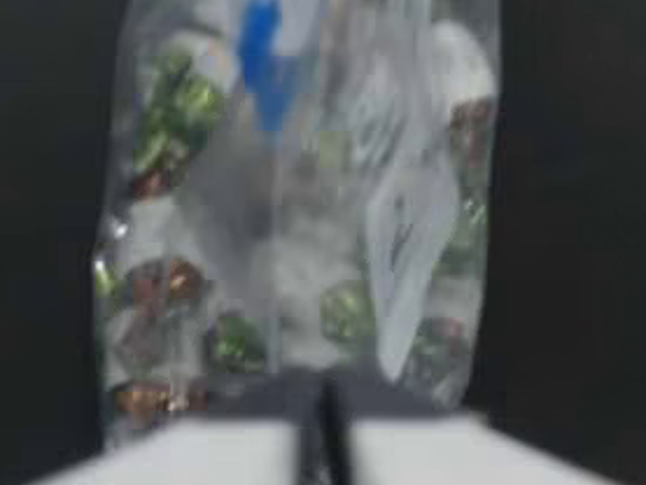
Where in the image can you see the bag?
(306, 155)

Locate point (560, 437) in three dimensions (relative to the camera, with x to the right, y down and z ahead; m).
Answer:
(0.048, 0.039, 0.299)

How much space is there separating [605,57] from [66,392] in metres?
0.160

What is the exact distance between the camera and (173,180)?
0.291 metres

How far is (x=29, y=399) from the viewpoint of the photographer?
0.287 metres

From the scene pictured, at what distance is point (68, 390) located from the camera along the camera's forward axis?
28.9 cm

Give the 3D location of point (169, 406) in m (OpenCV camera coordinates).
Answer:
(-0.028, 0.030, 0.273)

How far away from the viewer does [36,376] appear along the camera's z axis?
291 millimetres

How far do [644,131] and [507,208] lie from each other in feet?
0.141

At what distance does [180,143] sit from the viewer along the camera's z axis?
29.3cm

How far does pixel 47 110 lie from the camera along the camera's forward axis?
33.1 cm

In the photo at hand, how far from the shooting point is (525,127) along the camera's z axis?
0.349 m

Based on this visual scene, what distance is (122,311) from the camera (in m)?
0.287
